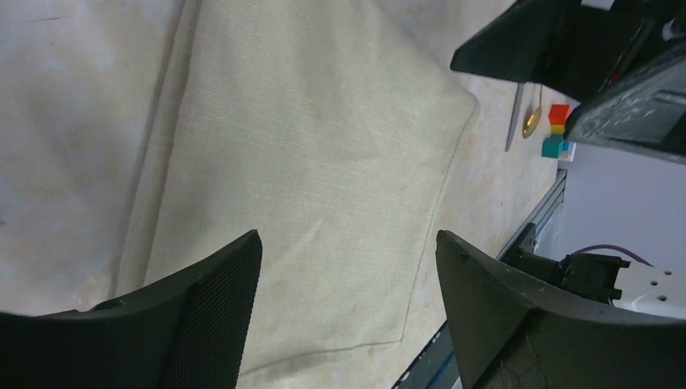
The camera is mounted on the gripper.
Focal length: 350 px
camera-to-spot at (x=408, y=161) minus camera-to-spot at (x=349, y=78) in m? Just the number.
0.069

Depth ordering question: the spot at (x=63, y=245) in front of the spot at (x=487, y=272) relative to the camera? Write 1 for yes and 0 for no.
0

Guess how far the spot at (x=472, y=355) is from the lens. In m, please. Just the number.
0.106

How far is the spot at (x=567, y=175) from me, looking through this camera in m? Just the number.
0.744

